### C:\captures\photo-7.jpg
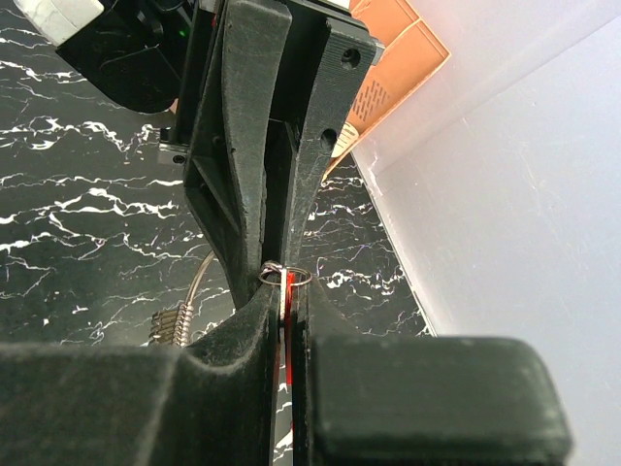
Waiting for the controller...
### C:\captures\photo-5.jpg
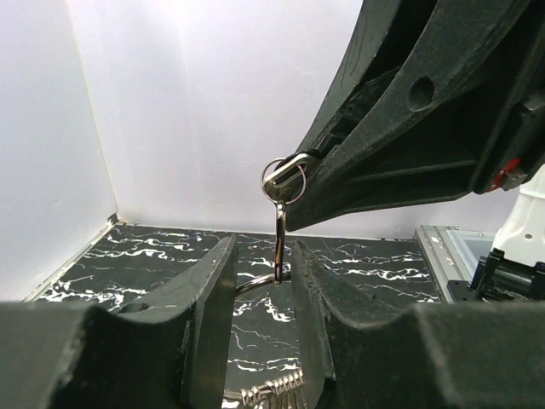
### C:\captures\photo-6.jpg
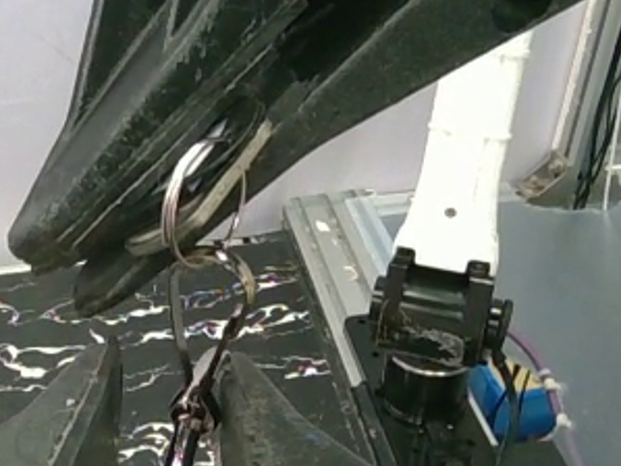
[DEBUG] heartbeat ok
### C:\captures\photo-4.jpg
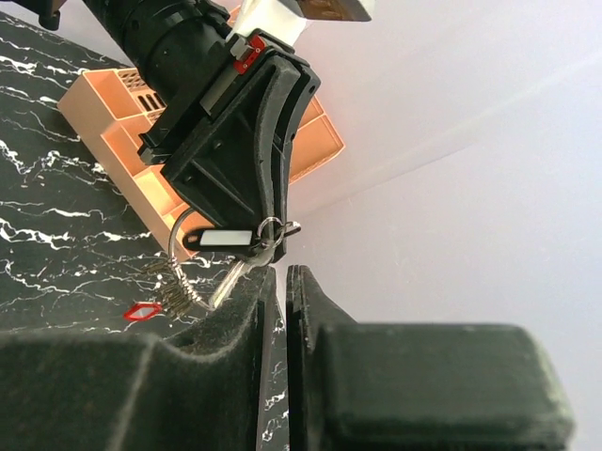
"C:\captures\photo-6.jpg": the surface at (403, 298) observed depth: 0.544 m
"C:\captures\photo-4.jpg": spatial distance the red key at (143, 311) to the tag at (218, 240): 0.406 m
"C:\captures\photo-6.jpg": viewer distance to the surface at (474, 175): 0.524 m
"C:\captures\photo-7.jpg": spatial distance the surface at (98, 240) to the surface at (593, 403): 0.773 m
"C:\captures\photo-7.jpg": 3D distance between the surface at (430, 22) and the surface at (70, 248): 0.703 m
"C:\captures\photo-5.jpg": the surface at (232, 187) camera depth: 0.775 m
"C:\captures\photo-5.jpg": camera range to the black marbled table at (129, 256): 0.701 m
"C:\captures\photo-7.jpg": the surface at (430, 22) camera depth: 0.703 m
